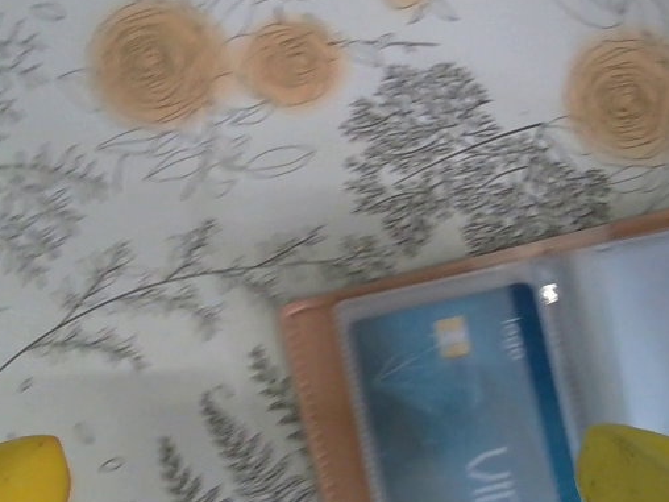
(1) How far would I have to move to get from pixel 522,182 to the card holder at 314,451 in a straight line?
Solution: About 10.2 cm.
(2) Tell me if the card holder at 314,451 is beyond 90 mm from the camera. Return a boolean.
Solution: True
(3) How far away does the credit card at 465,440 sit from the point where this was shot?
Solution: About 14.2 cm.
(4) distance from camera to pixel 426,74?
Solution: About 16.1 cm.
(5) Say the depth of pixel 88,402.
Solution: About 14.6 cm.
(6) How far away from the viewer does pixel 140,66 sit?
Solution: About 15.5 cm.
